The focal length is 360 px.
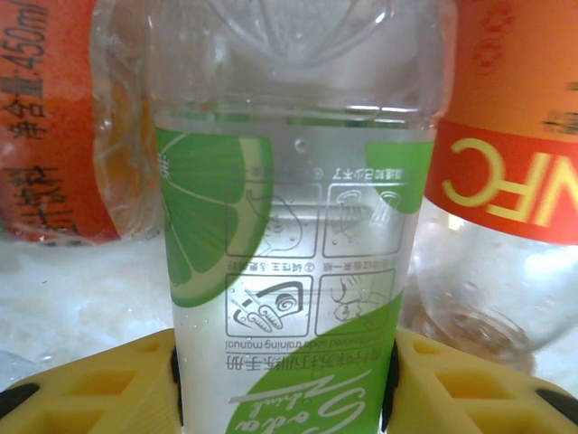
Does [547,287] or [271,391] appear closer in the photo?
[271,391]

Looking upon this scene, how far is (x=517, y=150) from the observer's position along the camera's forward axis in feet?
0.262

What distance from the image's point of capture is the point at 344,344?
2.68 inches

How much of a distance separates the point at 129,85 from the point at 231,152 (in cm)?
2.3

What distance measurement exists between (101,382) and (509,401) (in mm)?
76

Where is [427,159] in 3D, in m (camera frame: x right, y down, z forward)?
(0.027, -0.011, 0.065)

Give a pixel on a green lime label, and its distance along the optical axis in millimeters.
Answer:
(289, 272), 62 millimeters

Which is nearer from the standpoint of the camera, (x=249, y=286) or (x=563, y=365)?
(x=249, y=286)

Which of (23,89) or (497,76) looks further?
(497,76)

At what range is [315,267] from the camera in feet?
0.204

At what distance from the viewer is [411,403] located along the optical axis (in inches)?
2.95

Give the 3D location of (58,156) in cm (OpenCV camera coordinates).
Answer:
(-3.7, -1.0, 5.7)

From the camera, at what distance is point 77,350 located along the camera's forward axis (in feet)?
0.445

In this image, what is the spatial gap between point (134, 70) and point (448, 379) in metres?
0.082

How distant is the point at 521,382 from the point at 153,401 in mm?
71

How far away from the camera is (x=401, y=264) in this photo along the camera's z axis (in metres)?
0.069

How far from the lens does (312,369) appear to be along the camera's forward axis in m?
0.068

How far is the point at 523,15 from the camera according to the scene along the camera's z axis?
74mm
